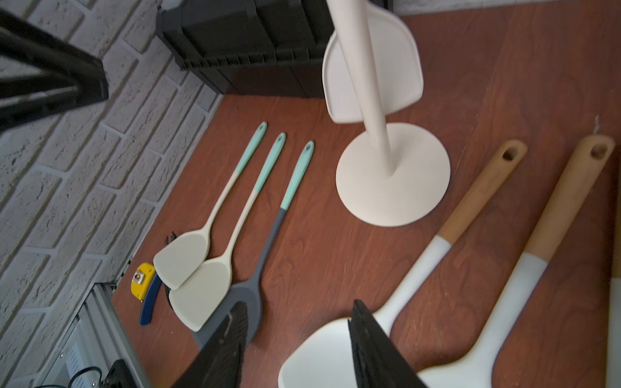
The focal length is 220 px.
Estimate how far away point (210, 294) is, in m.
0.33
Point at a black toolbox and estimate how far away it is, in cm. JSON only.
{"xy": [251, 46], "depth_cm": 34.2}
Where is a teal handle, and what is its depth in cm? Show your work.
Location: (259, 132)
Endpoints: (237, 172), (266, 122)
Apparent size = sqrt((266 - 237)**2 + (172 - 122)**2) = 58 px
Physical size ~ 10.8 cm
Distance from the camera = focal length * physical size / apparent size = 220 * 10.8 / 58 = 41.0 cm
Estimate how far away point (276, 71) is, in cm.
36.9
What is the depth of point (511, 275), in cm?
20.1
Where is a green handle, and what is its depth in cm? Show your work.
Location: (307, 152)
Endpoints: (283, 209), (312, 140)
Apparent size = sqrt((312 - 283)**2 + (209 - 140)**2) = 75 px
Physical size ~ 11.4 cm
Distance from the camera = focal length * physical size / apparent size = 220 * 11.4 / 75 = 33.4 cm
